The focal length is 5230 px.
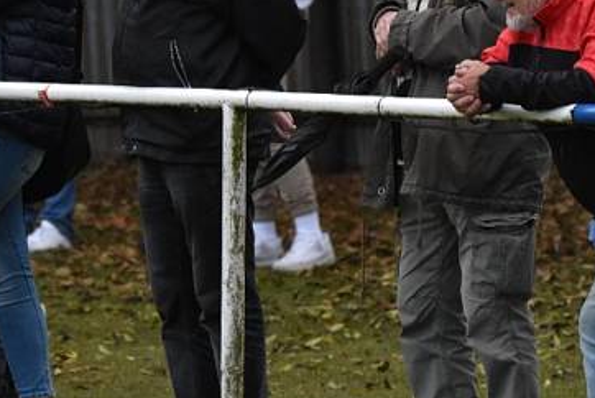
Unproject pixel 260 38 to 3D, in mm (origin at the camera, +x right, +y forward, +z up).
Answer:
(-110, 15523, 475)

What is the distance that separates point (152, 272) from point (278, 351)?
5.68 m

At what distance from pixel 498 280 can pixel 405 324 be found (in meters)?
0.70

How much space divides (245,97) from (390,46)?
49 centimetres

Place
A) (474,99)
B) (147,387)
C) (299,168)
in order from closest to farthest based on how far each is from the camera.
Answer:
(474,99) < (147,387) < (299,168)

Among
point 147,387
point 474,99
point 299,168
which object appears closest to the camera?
point 474,99

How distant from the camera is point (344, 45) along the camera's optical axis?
3262cm

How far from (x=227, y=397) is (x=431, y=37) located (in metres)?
1.24

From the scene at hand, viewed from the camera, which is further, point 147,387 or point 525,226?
point 147,387

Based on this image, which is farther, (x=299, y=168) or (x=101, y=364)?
(x=299, y=168)

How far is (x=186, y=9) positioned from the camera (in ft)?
51.1

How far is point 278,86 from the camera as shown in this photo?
1605cm

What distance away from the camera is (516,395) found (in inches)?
585

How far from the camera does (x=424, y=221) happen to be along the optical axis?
600 inches

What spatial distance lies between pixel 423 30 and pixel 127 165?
61.7 ft

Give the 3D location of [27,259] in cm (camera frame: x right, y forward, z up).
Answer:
(-86, 1661, -19)

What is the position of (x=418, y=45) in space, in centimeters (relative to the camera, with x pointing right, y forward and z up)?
(34, 1485, 44)

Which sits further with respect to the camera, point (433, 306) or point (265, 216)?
point (265, 216)

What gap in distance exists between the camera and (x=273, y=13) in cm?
1551

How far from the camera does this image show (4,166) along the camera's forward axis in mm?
15929

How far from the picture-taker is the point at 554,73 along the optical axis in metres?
13.7

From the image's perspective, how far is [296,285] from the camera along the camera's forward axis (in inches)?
965

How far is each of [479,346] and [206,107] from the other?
1.06m
